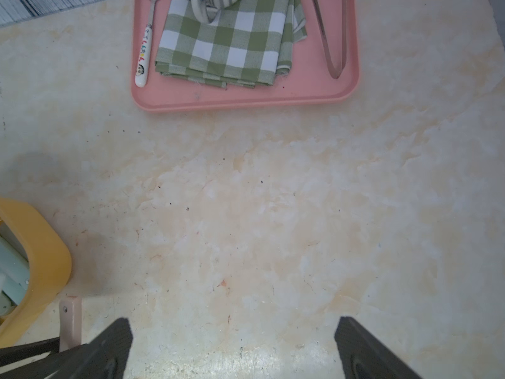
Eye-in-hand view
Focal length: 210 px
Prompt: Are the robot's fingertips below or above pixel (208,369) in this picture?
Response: above

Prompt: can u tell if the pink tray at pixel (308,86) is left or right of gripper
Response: right

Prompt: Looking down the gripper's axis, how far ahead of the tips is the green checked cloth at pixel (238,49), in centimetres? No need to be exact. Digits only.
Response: 28

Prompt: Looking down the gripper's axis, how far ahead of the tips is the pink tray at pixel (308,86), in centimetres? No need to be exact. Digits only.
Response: 26

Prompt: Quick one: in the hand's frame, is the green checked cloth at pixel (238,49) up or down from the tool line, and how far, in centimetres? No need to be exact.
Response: 13 up

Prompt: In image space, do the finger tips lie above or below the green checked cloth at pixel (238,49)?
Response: below

